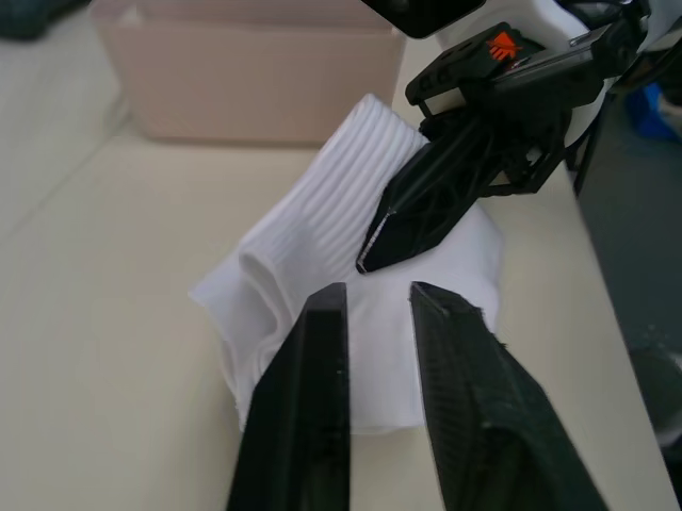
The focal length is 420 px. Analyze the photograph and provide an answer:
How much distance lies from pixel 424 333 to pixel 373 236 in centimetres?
5.5

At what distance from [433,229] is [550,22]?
0.266 feet

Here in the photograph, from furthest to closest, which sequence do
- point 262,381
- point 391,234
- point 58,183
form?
point 58,183 > point 391,234 > point 262,381

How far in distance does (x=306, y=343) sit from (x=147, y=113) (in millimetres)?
342

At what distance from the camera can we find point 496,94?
0.142 m

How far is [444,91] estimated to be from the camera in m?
0.158

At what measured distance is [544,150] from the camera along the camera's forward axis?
6.26 inches

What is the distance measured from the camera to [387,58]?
30.4 centimetres

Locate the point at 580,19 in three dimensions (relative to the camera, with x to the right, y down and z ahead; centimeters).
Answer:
(8.2, -8.1, 14.4)

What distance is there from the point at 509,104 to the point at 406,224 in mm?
55

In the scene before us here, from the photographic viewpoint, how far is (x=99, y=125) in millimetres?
370

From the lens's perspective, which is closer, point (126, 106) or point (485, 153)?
point (485, 153)

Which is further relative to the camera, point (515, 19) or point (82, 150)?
point (82, 150)

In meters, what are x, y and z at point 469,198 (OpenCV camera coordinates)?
(0.045, -0.020, 0.149)

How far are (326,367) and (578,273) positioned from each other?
0.832 feet

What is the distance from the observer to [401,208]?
0.136m

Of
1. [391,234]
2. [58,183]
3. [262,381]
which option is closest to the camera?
[262,381]

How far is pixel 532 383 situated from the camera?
0.212 feet

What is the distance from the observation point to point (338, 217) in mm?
138

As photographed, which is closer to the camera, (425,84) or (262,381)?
(262,381)

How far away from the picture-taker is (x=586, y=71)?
0.412ft

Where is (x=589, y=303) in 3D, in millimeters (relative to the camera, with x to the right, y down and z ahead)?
(149, 30, 251)

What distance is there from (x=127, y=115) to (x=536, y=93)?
0.364 meters
